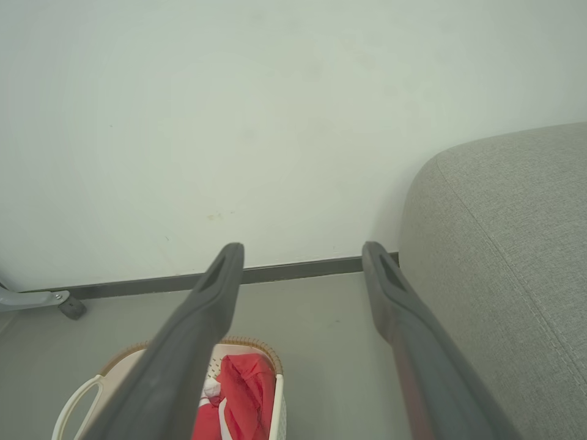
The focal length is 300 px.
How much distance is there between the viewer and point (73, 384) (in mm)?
621

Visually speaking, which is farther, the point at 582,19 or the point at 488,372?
the point at 582,19

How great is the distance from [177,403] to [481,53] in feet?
1.779

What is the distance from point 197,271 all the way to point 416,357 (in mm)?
729

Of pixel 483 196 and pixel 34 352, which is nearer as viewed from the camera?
pixel 483 196

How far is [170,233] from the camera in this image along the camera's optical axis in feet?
2.211

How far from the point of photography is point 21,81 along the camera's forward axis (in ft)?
1.670

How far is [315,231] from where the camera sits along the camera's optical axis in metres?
0.641

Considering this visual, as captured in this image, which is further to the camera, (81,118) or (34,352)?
(34,352)

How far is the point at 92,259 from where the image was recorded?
74.0cm

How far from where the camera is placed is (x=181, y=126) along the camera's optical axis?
533 millimetres

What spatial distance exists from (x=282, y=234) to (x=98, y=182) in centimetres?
37.7

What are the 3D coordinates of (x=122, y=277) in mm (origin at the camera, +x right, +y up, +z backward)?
(-432, -147, -772)

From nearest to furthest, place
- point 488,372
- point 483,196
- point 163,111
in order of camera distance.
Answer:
point 488,372
point 483,196
point 163,111

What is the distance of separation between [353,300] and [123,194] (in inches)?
20.57

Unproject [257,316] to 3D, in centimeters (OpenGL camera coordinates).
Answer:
(-7.9, -21.5, -66.1)

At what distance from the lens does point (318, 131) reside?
516 mm

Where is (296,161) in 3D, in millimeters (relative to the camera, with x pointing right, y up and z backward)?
(6, 105, -551)

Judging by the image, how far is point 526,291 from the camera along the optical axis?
0.228m

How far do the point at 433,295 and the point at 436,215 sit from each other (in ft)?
0.340

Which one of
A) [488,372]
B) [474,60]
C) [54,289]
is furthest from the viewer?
[54,289]

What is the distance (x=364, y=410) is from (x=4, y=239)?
883 mm

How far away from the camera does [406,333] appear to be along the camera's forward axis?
0.234 feet
